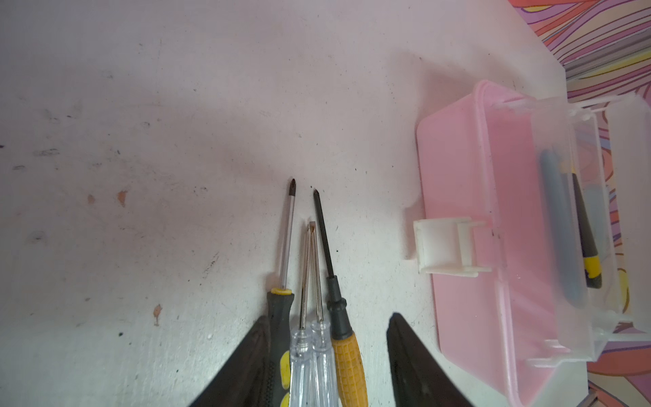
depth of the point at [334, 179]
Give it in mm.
196 mm.

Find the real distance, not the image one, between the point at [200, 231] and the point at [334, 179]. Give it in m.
0.107 m.

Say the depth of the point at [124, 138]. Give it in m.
0.128 m.

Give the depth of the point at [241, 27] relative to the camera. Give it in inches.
6.5 in.

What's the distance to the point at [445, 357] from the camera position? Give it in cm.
25.2 cm.

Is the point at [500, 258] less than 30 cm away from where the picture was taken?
Yes.

